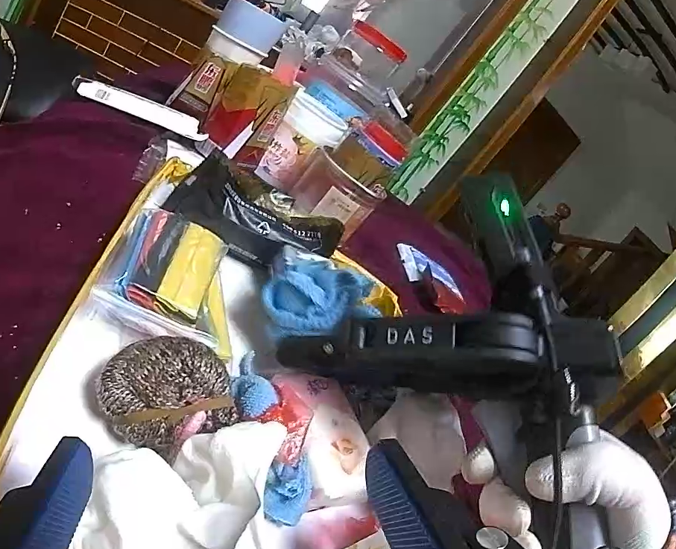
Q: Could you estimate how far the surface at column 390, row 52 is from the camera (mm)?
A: 555mm.
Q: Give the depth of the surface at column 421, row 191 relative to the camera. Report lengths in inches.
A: 65.1in.
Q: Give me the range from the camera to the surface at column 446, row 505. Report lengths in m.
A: 0.088m.
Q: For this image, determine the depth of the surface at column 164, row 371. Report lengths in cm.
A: 16.8cm.
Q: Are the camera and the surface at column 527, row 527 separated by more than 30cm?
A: No.
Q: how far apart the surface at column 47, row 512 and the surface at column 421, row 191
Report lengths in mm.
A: 1667mm.
